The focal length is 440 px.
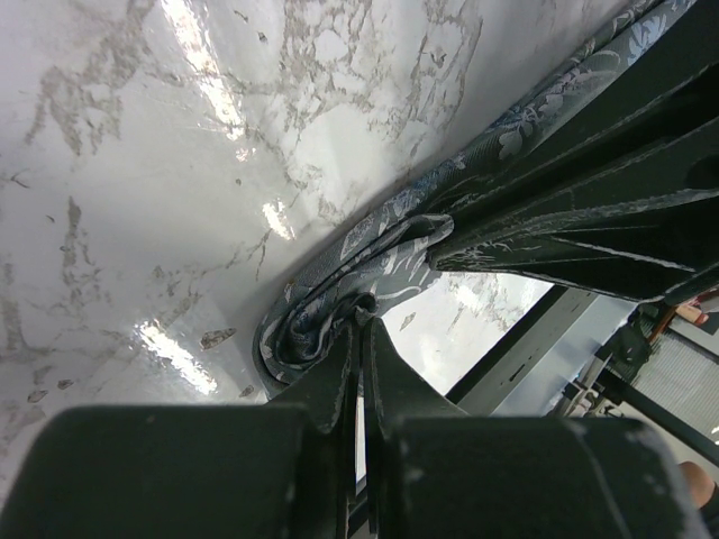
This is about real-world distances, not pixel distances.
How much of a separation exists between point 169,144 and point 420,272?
3.73 inches

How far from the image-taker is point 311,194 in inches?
4.82

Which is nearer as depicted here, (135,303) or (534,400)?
(135,303)

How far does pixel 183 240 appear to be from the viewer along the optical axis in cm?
10.2

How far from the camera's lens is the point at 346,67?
4.22 inches

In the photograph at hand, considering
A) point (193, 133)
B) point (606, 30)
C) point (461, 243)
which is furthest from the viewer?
point (606, 30)

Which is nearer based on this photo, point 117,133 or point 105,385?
point 117,133

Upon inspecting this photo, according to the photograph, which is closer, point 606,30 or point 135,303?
point 135,303

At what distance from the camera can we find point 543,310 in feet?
1.321

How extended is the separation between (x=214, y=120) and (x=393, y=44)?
0.052 m

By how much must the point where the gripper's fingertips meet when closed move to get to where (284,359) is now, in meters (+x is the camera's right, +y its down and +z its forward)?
(-0.024, 0.010, -0.010)

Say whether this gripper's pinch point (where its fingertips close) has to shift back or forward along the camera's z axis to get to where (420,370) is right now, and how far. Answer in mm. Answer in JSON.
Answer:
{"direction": "forward", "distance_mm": 113}

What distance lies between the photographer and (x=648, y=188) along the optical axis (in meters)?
0.109

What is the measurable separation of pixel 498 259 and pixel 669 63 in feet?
0.229

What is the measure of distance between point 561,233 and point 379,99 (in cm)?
6.8

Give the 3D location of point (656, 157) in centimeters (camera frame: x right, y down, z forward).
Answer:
(7.3, -2.8, 10.9)

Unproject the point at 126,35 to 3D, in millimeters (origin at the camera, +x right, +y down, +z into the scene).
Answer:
(-40, -40, 73)

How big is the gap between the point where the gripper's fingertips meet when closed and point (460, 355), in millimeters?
169

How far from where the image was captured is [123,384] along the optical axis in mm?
113

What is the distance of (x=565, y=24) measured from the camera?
0.162m

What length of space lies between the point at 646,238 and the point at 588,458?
12.8 centimetres

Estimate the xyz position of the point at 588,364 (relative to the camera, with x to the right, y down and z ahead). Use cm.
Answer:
(46.5, 19.5, 91.6)

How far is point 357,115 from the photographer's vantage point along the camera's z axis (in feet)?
0.386

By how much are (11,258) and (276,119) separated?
59mm

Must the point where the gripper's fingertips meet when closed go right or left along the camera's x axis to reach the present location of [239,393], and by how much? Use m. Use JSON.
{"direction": "left", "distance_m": 0.042}

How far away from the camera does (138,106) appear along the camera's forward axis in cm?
8.0

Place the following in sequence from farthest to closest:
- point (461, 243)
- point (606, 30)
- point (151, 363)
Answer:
1. point (606, 30)
2. point (461, 243)
3. point (151, 363)
